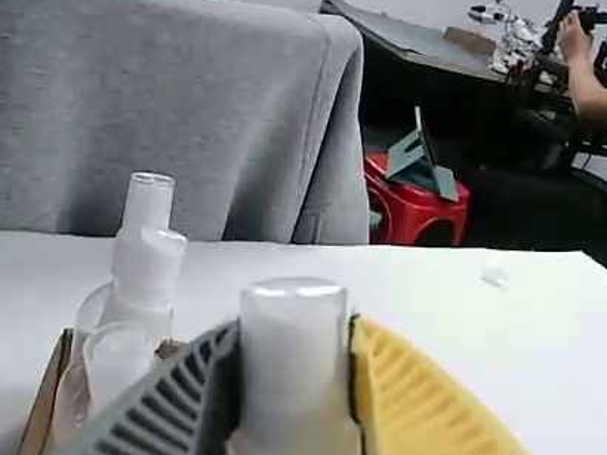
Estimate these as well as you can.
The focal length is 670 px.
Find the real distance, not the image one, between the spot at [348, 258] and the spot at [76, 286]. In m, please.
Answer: About 0.238 m
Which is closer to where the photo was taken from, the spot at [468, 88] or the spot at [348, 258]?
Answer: The spot at [348, 258]
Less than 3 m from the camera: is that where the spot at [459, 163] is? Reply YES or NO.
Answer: YES
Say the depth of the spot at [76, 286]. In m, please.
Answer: About 0.445 m
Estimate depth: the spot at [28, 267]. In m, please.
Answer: About 0.452 m
